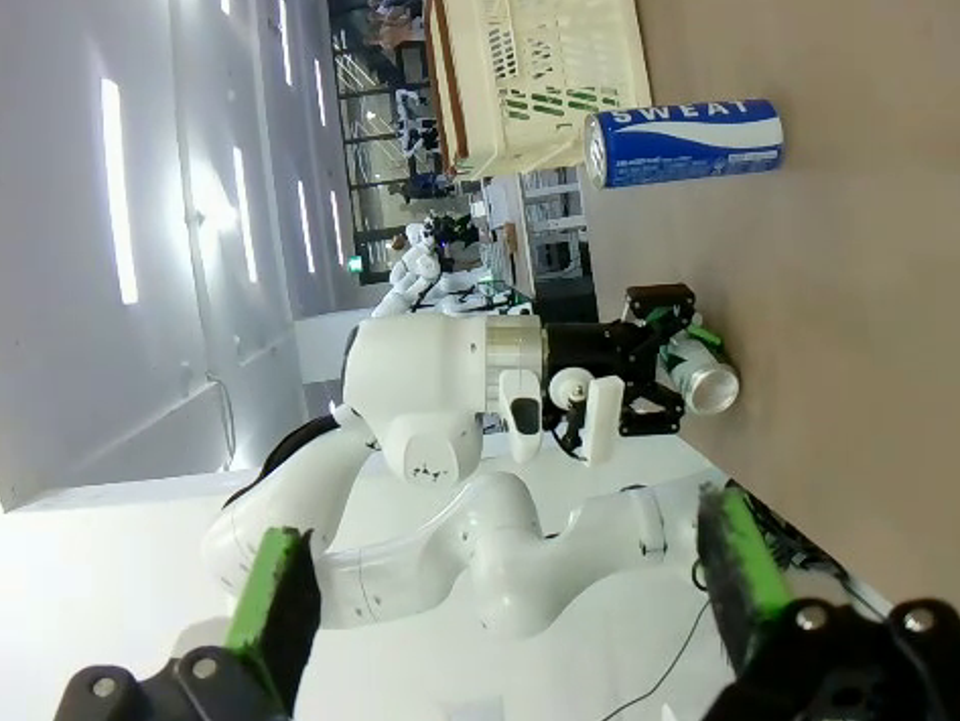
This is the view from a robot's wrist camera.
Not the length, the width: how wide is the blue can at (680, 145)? 2.0 in
